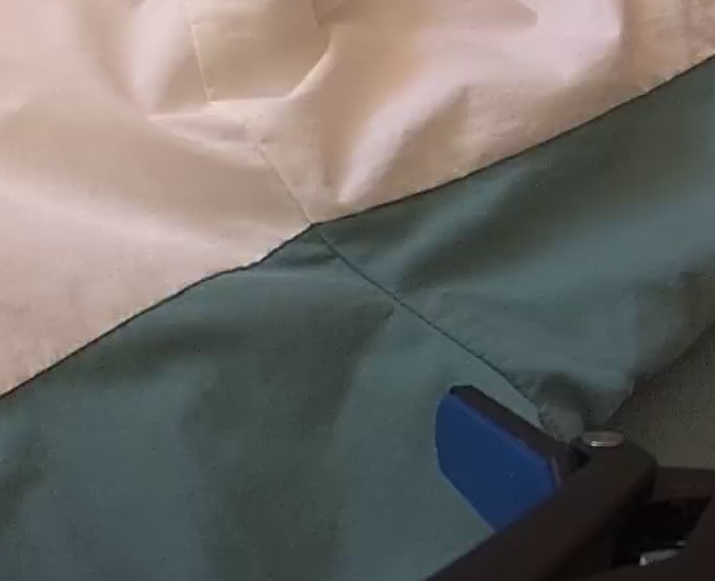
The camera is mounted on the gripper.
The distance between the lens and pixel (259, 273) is 193 mm.
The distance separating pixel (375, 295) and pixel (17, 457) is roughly 95 mm.
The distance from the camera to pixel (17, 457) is 166 mm.
